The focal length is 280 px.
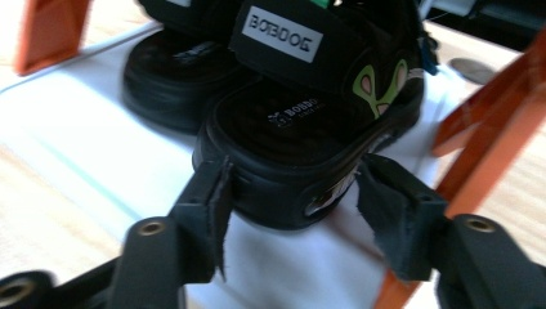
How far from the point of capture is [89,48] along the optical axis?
0.664 ft

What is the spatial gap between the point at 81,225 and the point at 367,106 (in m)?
0.139

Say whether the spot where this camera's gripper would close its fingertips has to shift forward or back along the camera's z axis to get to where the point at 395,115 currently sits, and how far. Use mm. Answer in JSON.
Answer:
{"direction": "forward", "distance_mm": 33}

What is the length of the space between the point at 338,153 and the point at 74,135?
0.457 feet

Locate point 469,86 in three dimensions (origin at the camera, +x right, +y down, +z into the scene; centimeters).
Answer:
(17.7, -6.0, 24.9)

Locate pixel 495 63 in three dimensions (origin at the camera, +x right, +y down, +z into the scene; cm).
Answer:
(22.9, -9.3, 28.6)

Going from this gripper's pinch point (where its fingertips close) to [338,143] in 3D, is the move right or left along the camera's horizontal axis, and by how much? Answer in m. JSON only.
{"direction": "right", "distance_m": 0.018}

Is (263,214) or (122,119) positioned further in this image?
(122,119)

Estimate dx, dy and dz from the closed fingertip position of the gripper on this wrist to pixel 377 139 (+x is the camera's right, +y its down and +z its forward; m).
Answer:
(0.044, -0.014, 0.027)

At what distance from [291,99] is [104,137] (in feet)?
0.341

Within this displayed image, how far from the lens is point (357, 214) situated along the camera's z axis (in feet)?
0.434

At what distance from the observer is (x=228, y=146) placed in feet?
0.312

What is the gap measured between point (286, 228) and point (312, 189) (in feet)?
0.112

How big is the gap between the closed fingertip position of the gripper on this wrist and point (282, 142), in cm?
1.9

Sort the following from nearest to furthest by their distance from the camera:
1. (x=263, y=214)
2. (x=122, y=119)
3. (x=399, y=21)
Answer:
(x=263, y=214) → (x=399, y=21) → (x=122, y=119)

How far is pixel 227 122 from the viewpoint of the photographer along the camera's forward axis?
0.102 m

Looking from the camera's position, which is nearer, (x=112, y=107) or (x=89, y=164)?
(x=89, y=164)

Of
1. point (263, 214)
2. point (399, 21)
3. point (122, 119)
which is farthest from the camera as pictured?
point (122, 119)

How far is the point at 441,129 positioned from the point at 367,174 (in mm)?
114

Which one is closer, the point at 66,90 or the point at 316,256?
the point at 316,256

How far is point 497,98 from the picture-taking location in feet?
0.383

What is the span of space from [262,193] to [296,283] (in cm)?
4.4

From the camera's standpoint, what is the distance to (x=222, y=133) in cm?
9.8

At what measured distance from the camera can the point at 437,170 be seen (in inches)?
6.32

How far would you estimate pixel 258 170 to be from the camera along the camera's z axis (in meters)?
0.091

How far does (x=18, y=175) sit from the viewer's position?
0.460 ft

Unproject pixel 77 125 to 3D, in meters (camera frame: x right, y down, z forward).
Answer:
(-0.108, -0.016, 0.155)
